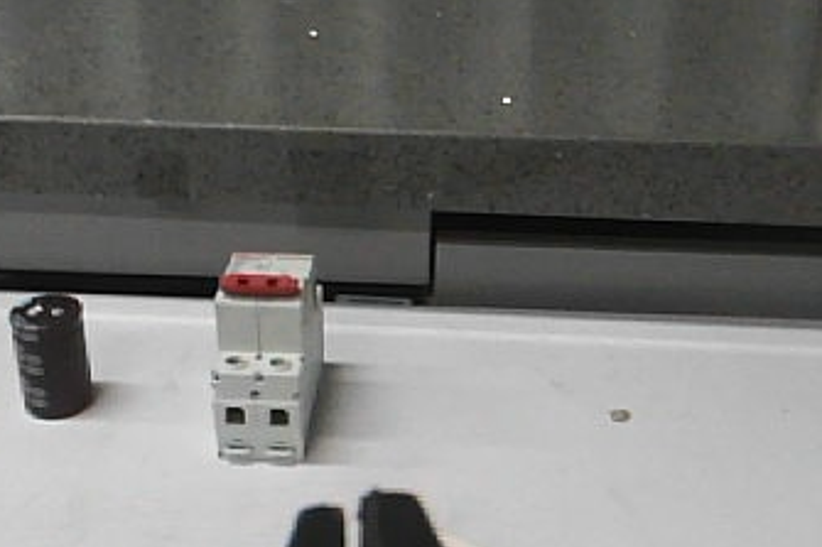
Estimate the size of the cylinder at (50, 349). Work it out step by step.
True span ≈ 5.5 cm
Opposite edges: (43, 295), (59, 419)
Span in pixels = sqrt((59 - 43)^2 + (419 - 295)^2) = 125 px
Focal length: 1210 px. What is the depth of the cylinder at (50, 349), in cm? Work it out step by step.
Distance = focal length * true span / span in pixels = 1210 * 5.5 / 125 = 53.2 cm
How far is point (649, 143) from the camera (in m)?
0.553
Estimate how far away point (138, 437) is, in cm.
51.3
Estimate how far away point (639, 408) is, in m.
0.530
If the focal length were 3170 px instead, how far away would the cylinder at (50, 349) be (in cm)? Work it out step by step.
Distance = focal length * true span / span in pixels = 3170 * 5.5 / 125 = 139.5 cm
